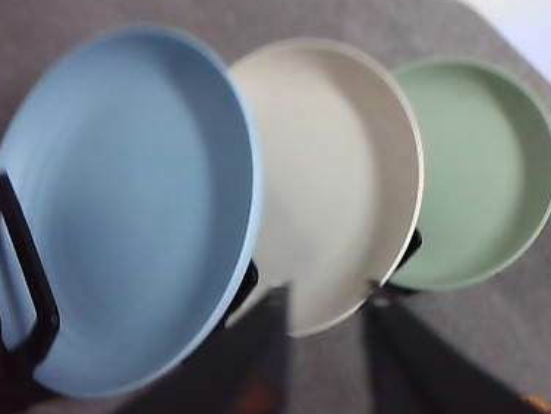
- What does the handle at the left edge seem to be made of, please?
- Plastic, or possibly coated metal
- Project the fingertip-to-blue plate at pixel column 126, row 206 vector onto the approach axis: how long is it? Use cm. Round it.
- approximately 24 cm
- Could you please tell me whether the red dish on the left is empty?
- The dish on the left is empty, but it is blue rather than red.
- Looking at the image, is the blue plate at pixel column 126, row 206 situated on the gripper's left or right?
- left
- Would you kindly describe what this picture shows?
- Three empty, round, shallow dishes or pans in blue, cream and green sit in a row on a grey surface, with black handles visible and dark gripper fingers blurred in the foreground.
